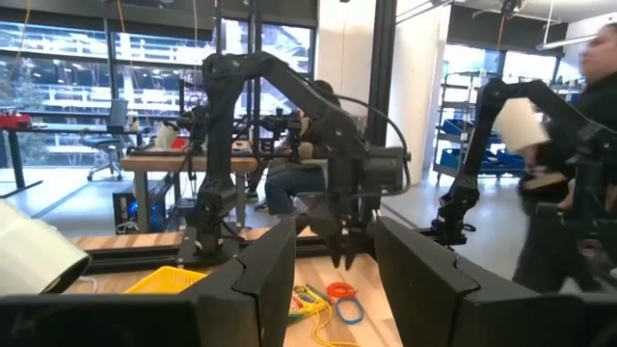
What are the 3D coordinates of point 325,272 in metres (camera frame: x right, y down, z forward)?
(0.031, 0.199, 0.647)

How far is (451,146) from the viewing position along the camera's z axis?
4372mm

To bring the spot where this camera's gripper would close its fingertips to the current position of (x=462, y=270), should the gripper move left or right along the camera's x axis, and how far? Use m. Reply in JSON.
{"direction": "right", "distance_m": 0.023}

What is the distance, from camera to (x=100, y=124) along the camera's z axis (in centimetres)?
379.8

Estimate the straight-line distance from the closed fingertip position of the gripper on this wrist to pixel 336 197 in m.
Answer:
0.422

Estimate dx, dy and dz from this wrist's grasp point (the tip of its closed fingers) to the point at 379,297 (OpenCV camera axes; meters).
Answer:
(0.115, 0.201, 0.458)

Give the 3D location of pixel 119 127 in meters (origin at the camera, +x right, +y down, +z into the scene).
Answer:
(-2.165, -0.552, 3.503)

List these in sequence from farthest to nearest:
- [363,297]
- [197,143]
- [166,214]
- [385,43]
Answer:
[166,214] → [197,143] → [385,43] → [363,297]

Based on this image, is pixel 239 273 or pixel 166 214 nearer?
pixel 239 273

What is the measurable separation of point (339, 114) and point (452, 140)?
4.260m

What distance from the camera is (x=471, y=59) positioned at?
4606mm

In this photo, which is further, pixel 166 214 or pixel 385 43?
pixel 166 214

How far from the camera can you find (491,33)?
4.540 metres

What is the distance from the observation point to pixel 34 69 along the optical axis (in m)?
3.566

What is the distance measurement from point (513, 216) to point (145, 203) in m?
3.679

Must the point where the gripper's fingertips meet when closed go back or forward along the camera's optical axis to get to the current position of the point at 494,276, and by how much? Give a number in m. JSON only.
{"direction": "back", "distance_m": 0.044}

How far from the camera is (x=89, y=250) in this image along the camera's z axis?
658 millimetres

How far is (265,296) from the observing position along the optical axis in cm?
6.2

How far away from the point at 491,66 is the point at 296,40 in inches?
115.95

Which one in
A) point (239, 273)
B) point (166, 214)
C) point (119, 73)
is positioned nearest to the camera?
point (239, 273)

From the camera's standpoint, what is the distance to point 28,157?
373.8 cm

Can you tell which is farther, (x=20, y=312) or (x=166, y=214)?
(x=166, y=214)

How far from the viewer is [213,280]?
0.063 m

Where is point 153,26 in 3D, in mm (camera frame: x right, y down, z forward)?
(-1879, -1798, 3708)

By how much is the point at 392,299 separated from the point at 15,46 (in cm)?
499.9

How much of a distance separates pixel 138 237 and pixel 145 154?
129.6 centimetres

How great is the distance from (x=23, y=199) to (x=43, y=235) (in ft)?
12.888
